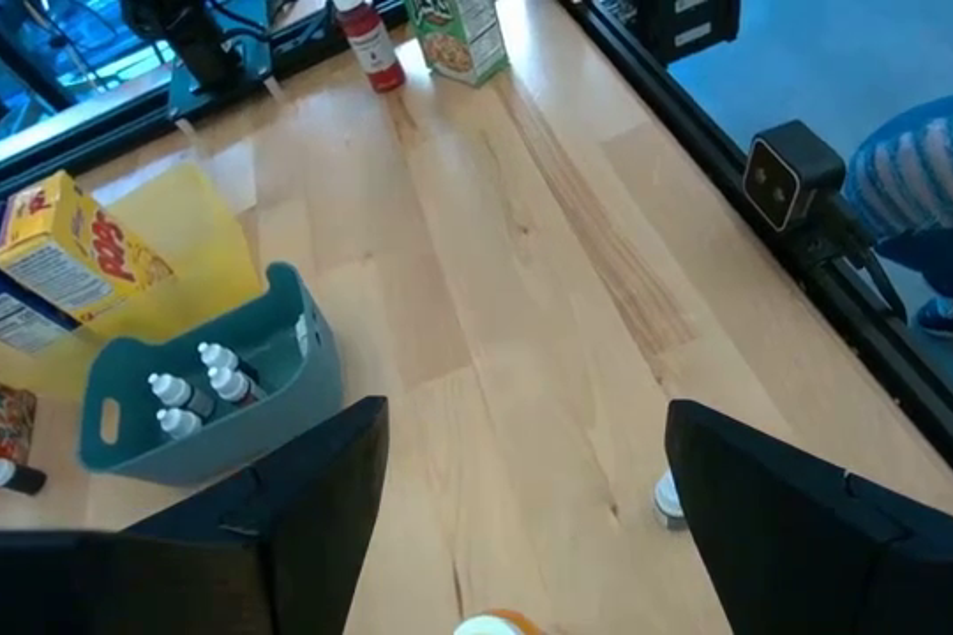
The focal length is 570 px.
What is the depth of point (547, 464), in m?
0.307
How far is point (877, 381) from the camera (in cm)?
28.4
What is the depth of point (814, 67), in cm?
155.2
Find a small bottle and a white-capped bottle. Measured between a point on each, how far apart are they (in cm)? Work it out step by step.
Small bottle: at (179, 395), depth ≈ 36.6 cm
White-capped bottle: at (233, 387), depth ≈ 35.3 cm
Difference in the image plane ≈ 4.2 cm
Depth difference = 36.6 - 35.3 = 1.3 cm
Total distance = √(difference in the image plane² + depth difference²) = √(4.2² + 1.3²) = 4.4 cm
